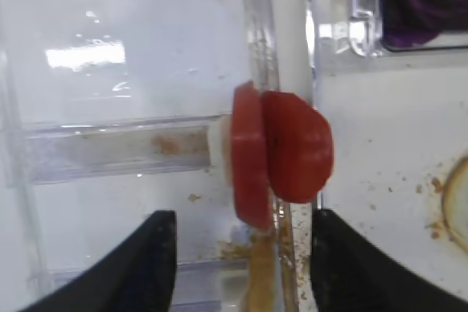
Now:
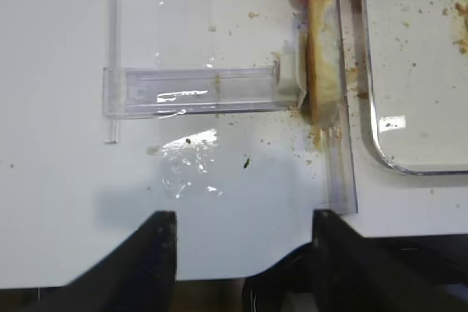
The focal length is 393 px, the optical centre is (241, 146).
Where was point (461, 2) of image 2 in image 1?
[440, 177]
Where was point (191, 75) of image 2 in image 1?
hidden
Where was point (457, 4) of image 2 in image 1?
[434, 179]
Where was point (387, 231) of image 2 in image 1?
out of view
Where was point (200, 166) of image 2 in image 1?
out of view
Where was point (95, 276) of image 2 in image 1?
on the gripper
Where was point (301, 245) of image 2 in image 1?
out of view
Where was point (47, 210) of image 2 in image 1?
out of view
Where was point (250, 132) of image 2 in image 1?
out of view
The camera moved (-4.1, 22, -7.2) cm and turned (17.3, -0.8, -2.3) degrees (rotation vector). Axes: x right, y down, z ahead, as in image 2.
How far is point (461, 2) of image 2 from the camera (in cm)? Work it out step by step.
Match in image 1: (440, 177)
Lens distortion: small
With the camera's turn undone = (440, 177) rotated by (-17.3, 0.8, 2.3) degrees = (459, 313)
Disparity in y = 313 - 2 = 311 px
Pixels from centre = 313 - 146 = 167 px
Depth = (focal length × move down - pixels from centre × move ahead) / disparity = (393 × 22 - 167 × (-7.2)) / 311 = (8646 - (-1202.4)) / 311 = 9848.4 / 311 = 31.7 cm
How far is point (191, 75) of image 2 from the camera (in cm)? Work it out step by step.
Match in image 1: hidden, so can't triangulate
Depth by eye ≈ 31.2 cm
